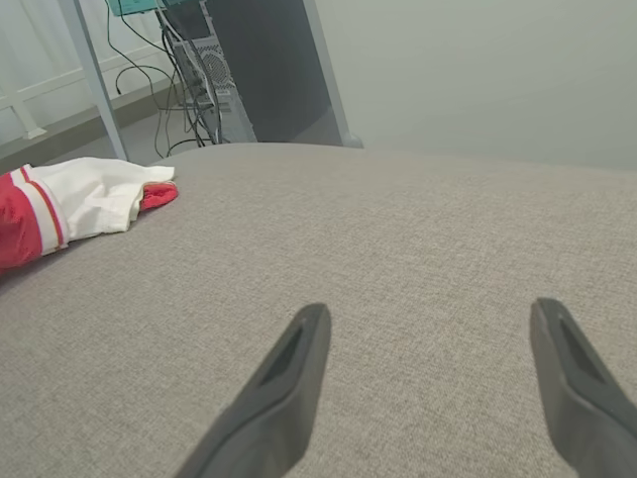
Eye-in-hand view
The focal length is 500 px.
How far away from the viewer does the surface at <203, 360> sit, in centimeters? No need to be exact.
Approx. 23 centimeters.
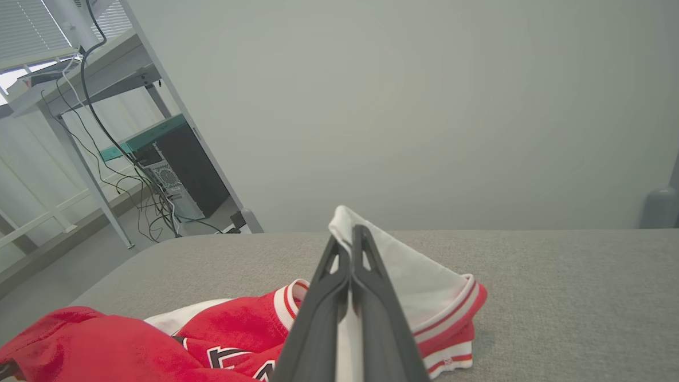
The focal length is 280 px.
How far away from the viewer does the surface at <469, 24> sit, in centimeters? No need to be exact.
Approx. 39 centimeters.
